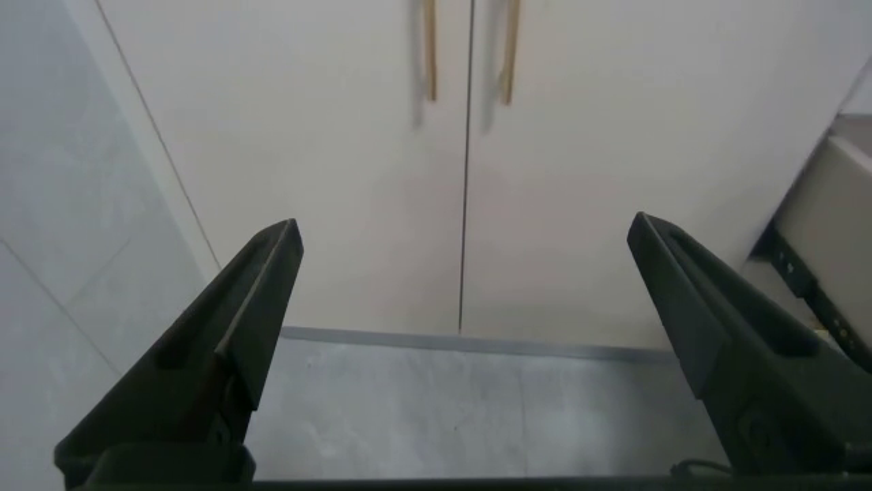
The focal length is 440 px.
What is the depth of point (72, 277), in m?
0.500
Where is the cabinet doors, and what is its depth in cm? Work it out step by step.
Pixel: (572, 177)
Edge pixels: (468, 164), (794, 176)
Apparent span = sqrt((794 - 468)**2 + (176 - 164)**2) = 326 px
True span ~ 38.4 cm
Depth = focal length * true span / apparent span = 440 * 38.4 / 326 = 51.8 cm
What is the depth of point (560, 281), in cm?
66.2
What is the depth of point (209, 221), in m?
0.653
